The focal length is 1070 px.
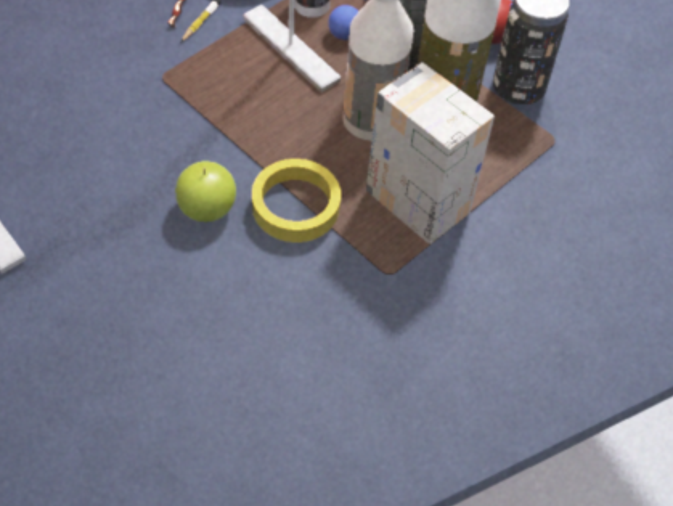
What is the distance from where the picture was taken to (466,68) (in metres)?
1.171

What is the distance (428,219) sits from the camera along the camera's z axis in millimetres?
1143

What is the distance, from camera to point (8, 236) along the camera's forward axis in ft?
3.716

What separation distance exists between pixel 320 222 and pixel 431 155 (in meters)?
0.153

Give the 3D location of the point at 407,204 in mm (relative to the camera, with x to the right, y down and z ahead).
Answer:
(76, -52, 1158)

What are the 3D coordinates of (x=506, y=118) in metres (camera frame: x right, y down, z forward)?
(0.202, -0.161, 1.281)

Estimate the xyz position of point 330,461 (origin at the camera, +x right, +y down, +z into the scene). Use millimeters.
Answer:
(-7, 195, 1028)

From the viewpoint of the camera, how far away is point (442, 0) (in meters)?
1.108

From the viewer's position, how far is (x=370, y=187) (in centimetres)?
119.6

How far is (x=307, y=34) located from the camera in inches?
52.94

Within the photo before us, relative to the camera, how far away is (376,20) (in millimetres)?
1115

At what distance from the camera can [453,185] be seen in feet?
3.634

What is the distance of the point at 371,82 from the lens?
1.171 m
